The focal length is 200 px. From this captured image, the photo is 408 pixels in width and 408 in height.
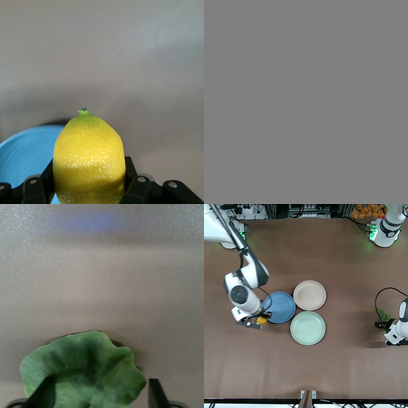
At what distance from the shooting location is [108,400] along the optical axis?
139 millimetres

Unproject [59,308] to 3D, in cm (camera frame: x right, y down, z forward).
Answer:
(-2.7, 0.2, 13.6)

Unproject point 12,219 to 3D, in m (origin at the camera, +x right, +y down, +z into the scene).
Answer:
(-0.048, -0.046, 0.114)

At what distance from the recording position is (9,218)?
0.114 meters

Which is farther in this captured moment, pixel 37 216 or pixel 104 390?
pixel 104 390

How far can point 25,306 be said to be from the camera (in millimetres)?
136

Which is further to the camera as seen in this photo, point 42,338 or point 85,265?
point 42,338

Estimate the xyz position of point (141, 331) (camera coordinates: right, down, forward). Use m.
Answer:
(0.028, 0.018, 0.141)

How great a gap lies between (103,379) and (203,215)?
11.9 centimetres

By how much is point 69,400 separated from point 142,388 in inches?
2.36

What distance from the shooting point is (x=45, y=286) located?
13.0cm

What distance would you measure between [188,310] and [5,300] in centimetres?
12.0

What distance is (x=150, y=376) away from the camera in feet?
0.519

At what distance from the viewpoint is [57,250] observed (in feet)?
0.394

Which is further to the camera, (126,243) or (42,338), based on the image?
(42,338)

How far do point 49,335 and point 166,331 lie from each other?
82 millimetres

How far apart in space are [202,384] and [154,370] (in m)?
0.045

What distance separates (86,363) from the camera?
0.462 feet

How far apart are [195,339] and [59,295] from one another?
101 mm

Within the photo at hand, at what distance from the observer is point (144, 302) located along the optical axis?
13.2 centimetres

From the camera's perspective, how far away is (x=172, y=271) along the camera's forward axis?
0.403ft
